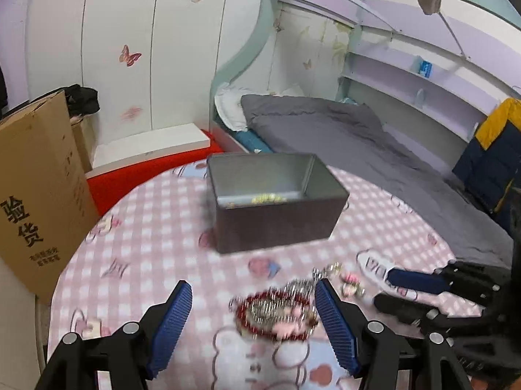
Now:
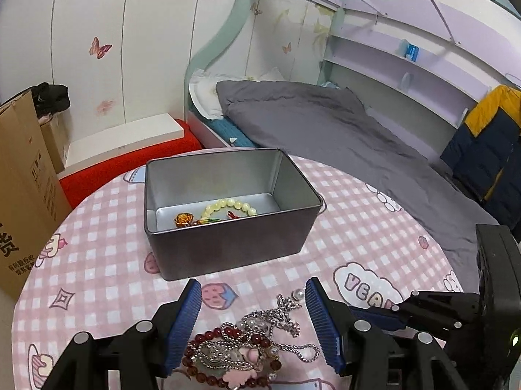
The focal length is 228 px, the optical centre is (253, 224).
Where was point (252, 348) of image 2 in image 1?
[295, 306]
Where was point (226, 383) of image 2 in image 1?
[274, 335]
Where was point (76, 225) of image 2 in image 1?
[129, 209]
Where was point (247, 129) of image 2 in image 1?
[271, 141]
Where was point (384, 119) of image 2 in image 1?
[399, 134]
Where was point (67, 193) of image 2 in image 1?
[93, 192]
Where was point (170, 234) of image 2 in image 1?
[237, 211]
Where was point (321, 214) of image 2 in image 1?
[345, 211]
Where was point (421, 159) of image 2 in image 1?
[434, 173]
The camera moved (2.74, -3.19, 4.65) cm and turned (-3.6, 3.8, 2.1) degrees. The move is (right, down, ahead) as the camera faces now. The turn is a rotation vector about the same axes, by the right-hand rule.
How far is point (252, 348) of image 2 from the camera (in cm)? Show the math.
Same point in image 1: (295, 306)
Lens distortion: too large to triangulate
Depth by eye ≈ 14.7 cm
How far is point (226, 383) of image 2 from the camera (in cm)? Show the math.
Same point in image 1: (274, 335)
Lens distortion: too large to triangulate
Depth by eye ≈ 13.0 cm
